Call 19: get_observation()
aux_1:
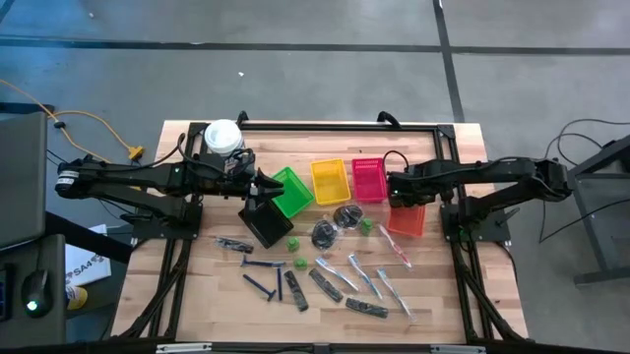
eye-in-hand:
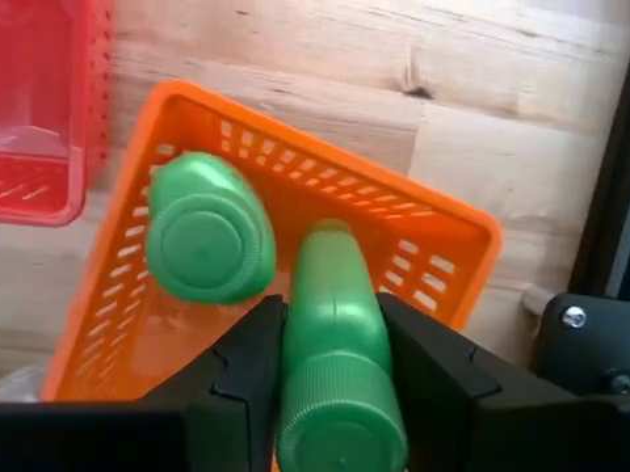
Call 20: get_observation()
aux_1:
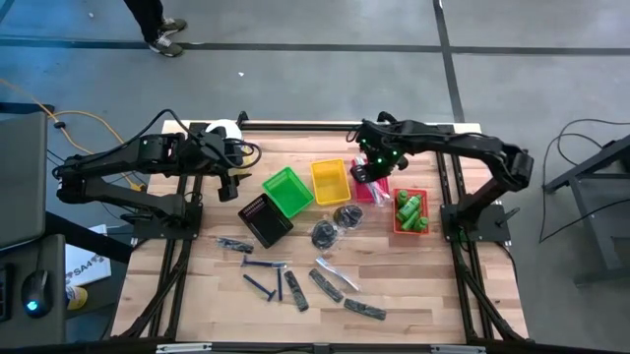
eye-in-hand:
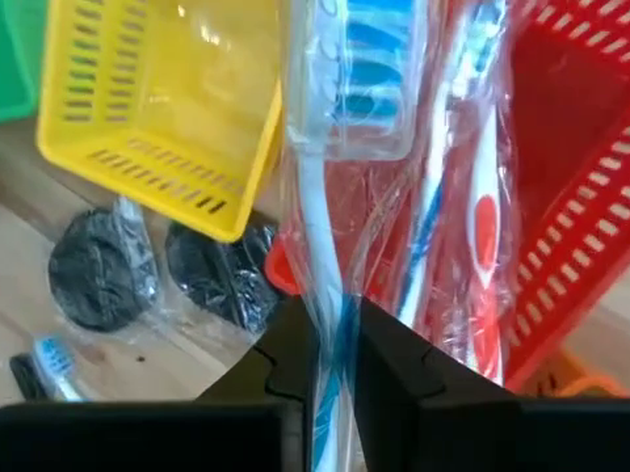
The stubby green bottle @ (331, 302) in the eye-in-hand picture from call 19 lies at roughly 8.7 cm from the camera.
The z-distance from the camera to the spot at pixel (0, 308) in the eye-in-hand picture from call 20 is 32.1 cm.
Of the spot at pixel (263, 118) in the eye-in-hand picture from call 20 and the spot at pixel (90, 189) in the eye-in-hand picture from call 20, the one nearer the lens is the spot at pixel (263, 118) in the eye-in-hand picture from call 20.
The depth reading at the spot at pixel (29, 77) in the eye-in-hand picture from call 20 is 25.4 cm.
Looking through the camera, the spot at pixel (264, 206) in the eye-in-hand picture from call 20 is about 23.7 cm away.
